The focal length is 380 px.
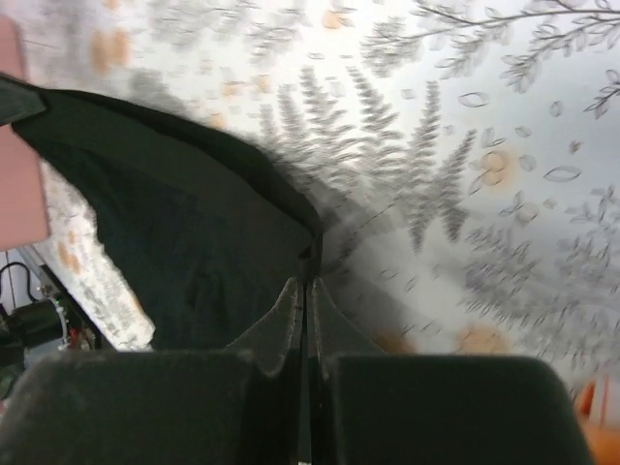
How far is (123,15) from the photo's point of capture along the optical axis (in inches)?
12.02

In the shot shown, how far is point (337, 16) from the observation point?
18.6 cm

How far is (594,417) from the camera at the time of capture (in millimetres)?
143

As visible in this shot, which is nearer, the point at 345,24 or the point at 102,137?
the point at 345,24

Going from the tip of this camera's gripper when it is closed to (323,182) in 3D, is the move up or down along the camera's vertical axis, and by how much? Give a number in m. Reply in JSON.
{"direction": "up", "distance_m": 0.049}

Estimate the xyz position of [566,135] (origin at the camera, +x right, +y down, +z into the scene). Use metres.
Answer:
(0.094, -0.037, 0.138)

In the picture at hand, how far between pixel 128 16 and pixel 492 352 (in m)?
0.349

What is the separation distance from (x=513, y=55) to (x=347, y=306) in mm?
146

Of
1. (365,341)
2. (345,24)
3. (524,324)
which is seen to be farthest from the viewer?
(345,24)

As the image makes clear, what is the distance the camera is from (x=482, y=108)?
0.154m

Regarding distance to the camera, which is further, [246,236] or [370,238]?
[246,236]

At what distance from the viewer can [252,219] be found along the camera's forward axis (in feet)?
0.813

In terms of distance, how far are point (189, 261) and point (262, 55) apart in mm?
168

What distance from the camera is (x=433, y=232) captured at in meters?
0.179

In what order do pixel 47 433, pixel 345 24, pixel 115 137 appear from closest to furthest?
pixel 47 433, pixel 345 24, pixel 115 137

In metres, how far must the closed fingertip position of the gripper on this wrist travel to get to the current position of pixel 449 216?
0.074

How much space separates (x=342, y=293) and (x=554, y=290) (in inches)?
4.20

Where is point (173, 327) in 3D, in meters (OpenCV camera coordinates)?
(-0.126, 0.084, 0.349)

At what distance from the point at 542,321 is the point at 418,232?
64 millimetres

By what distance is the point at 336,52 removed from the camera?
0.626 feet

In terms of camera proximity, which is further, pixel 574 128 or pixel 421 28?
pixel 421 28

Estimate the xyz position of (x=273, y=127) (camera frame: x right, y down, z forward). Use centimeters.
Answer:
(-2.2, -6.6, 22.8)

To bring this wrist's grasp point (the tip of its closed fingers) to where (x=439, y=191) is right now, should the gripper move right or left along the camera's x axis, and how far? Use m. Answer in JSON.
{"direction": "right", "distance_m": 0.060}

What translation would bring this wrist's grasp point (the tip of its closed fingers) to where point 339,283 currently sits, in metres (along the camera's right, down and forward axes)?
(0.018, 0.008, 0.072)

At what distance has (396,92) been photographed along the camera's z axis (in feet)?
0.576

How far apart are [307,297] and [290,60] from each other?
0.486ft

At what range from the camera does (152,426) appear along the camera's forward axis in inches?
1.21
